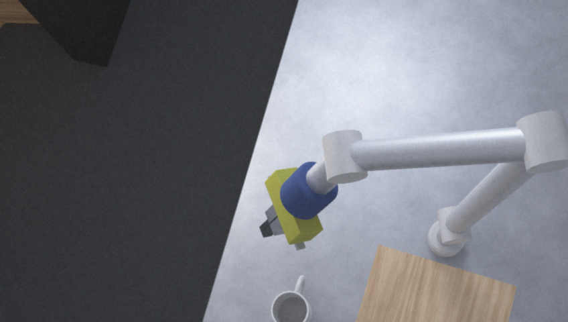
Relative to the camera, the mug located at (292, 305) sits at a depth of 4.6 feet.
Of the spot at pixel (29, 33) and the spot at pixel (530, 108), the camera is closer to the spot at pixel (530, 108).
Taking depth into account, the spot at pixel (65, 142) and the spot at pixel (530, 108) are 5.6 feet apart.
